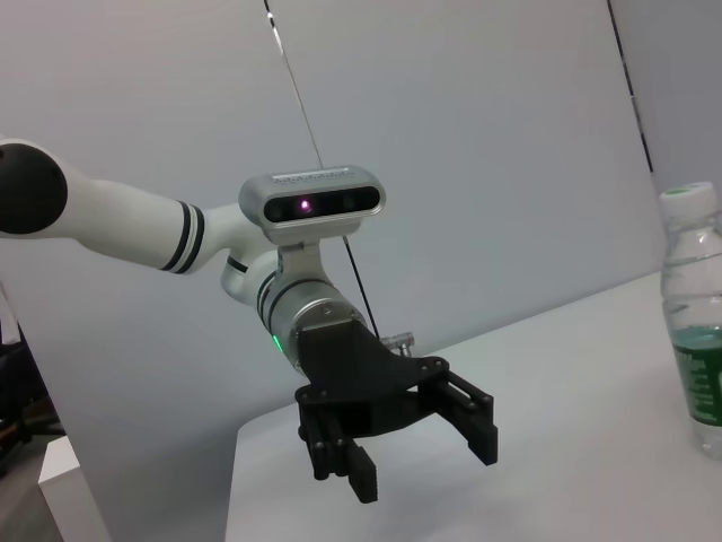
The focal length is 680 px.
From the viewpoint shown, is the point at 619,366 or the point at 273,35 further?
the point at 273,35

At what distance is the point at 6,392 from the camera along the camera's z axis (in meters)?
2.490

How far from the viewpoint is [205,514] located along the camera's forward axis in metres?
0.896

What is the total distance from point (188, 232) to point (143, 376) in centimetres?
40.0

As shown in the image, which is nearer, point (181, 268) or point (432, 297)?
point (181, 268)

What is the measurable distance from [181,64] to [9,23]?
0.630 feet

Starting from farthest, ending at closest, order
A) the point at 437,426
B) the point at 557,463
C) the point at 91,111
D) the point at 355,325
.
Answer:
the point at 91,111 → the point at 437,426 → the point at 557,463 → the point at 355,325

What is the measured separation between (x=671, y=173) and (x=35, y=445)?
8.241ft

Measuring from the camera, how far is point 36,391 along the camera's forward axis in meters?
2.532

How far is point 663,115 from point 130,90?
63.7 centimetres

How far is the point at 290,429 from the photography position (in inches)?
30.67

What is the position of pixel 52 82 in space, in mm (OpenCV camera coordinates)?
(-366, -220, 799)

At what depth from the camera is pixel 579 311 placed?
870 millimetres

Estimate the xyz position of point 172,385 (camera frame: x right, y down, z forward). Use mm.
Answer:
(-249, 143, 867)

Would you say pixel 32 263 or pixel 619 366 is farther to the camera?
pixel 32 263

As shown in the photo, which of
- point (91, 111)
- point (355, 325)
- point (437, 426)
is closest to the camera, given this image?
point (355, 325)

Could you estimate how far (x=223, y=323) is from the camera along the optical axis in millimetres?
867

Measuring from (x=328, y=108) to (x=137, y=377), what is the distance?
411 millimetres

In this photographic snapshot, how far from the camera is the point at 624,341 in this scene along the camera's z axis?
723 mm

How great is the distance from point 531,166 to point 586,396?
0.360 meters

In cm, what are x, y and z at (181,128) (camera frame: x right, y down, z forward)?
(-22.5, -17.3, 82.4)

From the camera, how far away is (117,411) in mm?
861

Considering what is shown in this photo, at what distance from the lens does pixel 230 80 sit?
0.822 m
